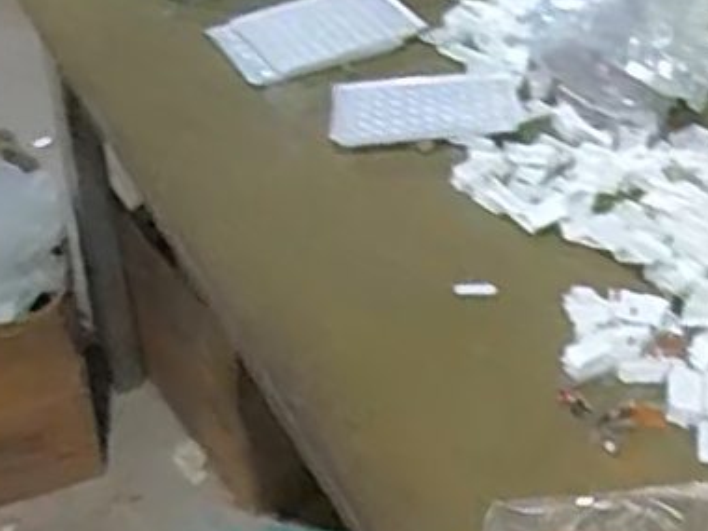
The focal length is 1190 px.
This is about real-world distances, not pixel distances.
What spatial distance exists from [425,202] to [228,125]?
16.7 cm

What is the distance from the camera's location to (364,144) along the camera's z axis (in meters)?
0.797

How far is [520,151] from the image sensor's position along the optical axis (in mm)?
789

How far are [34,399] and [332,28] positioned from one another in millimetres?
673

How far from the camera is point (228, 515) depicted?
1.476 meters

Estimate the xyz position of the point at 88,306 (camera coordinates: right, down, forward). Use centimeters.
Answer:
(-34.0, 5.2, 153.0)

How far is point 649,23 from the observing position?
78.0cm

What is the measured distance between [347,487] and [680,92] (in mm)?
368

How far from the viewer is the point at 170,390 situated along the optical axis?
5.041ft

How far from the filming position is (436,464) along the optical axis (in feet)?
1.952

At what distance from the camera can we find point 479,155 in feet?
2.589

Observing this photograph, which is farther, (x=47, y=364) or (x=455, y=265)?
(x=47, y=364)

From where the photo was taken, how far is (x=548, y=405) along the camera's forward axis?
638 millimetres

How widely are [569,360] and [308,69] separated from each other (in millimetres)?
358

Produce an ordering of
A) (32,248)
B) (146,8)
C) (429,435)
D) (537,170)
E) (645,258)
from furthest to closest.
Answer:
(32,248) → (146,8) → (537,170) → (645,258) → (429,435)

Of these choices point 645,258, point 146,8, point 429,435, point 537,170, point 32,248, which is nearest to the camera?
point 429,435

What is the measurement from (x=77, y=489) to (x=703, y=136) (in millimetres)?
1007

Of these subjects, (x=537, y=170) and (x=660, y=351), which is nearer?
(x=660, y=351)

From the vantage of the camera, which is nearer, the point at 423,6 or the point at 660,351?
the point at 660,351

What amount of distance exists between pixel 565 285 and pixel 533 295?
0.067 ft

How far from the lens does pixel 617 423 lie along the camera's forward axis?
60.0cm

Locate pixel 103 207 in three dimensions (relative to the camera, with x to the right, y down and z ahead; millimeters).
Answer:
(-312, -72, 1480)

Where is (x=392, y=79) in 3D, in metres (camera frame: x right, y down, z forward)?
(0.029, -0.139, 0.879)
